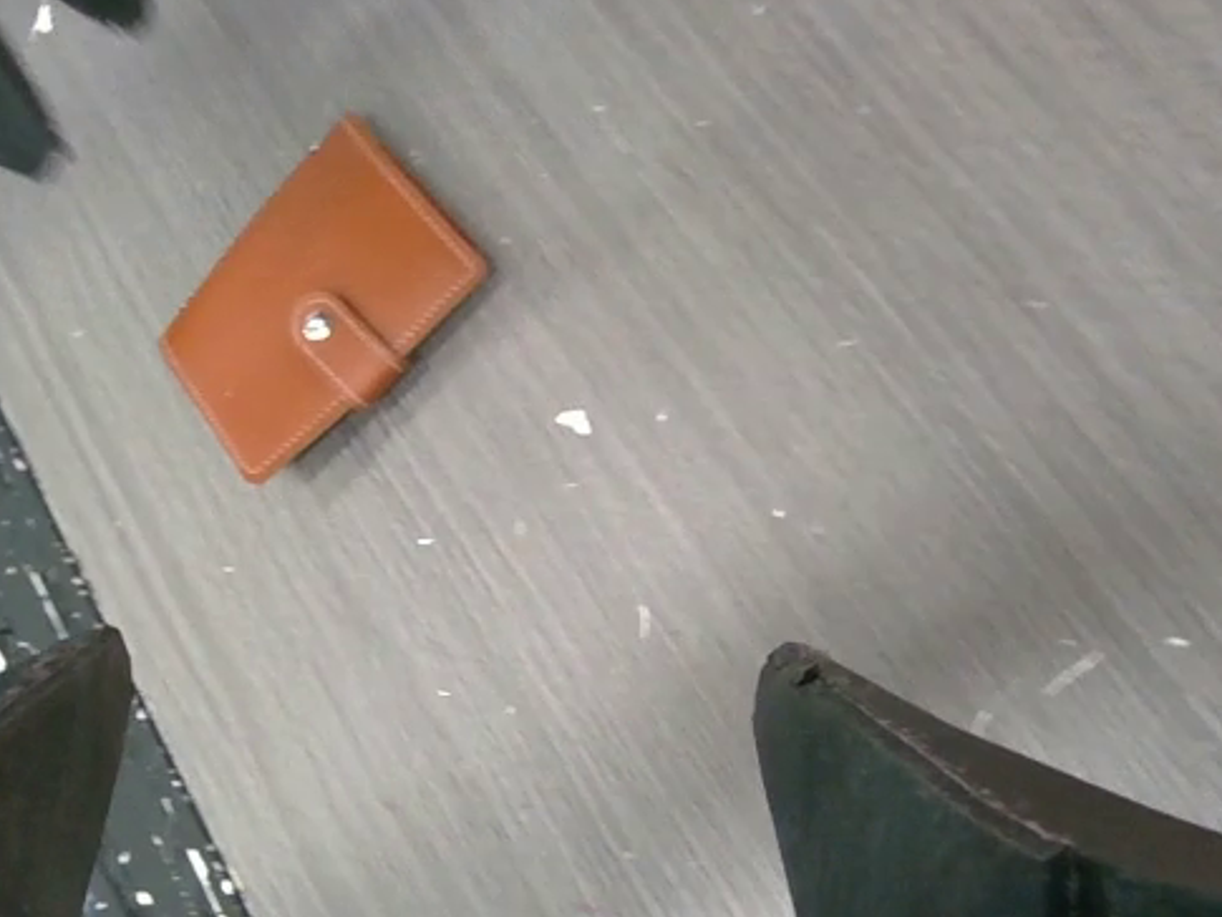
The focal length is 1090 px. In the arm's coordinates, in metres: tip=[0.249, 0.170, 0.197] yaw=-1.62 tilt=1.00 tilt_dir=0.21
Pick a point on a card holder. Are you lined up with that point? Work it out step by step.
Card holder: at (348, 268)
Where the gripper would land if lowered straight down: (684, 634)
Offset right in the image: about -0.101 m
Offset up in the image: about 0.117 m
Image right, in the arm's axes = (cos(yaw), sin(yaw)) = (cos(-1.62), sin(-1.62)) = (-0.049, -0.999)
Image up, in the arm's axes = (-sin(yaw), cos(yaw)) = (0.999, -0.049)
Move = offset right * image right + offset up * image up = -0.101 * (-0.049, -0.999) + 0.117 * (0.999, -0.049) = (0.122, 0.095) m
New position = tip + move = (0.249, 0.170) + (0.122, 0.095) = (0.371, 0.265) m
Length of the move = sqrt(0.122^2 + 0.095^2) = 0.155 m
Lined up (within 0.02 m)? 0.155 >= 0.02, so no
